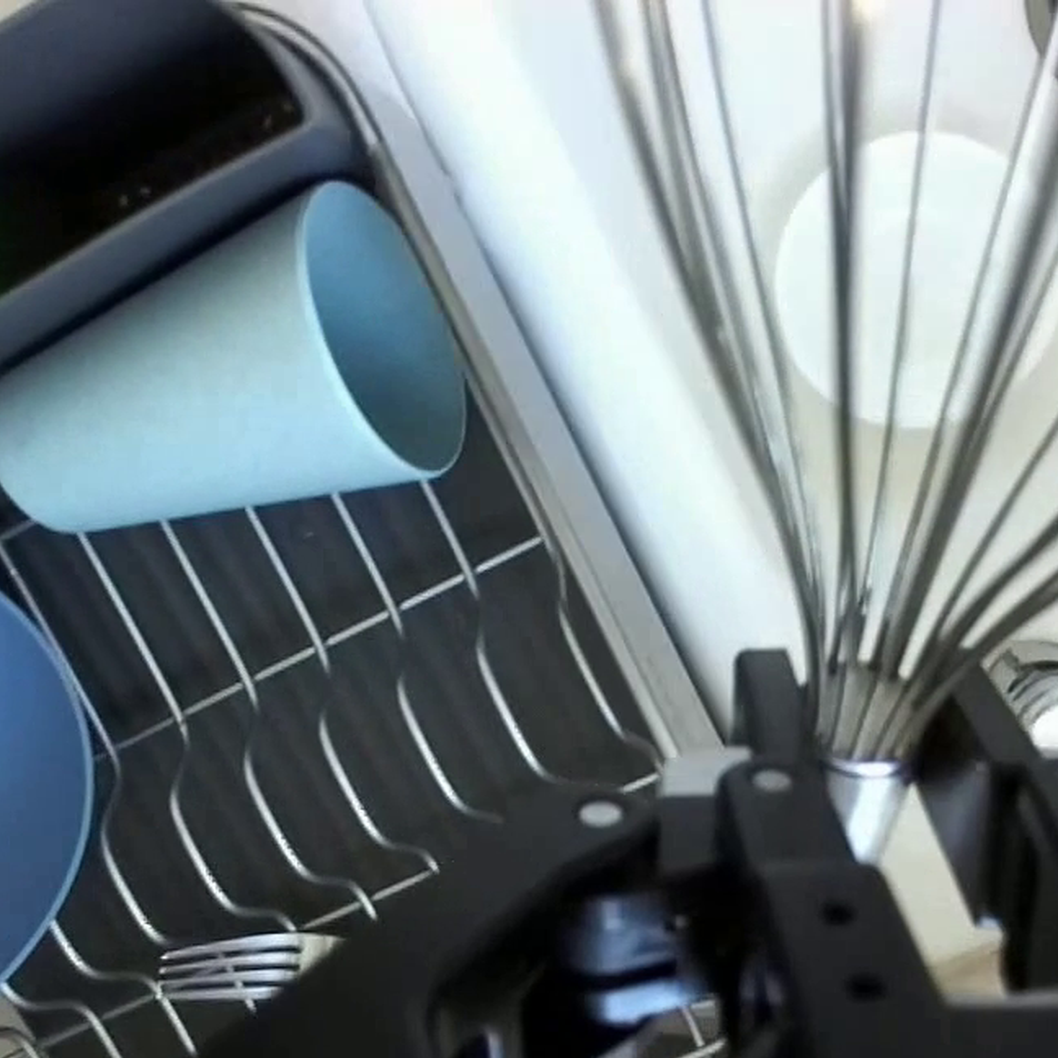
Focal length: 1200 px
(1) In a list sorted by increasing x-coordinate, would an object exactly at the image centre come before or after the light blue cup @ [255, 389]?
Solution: after
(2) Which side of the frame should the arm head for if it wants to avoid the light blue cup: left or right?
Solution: right
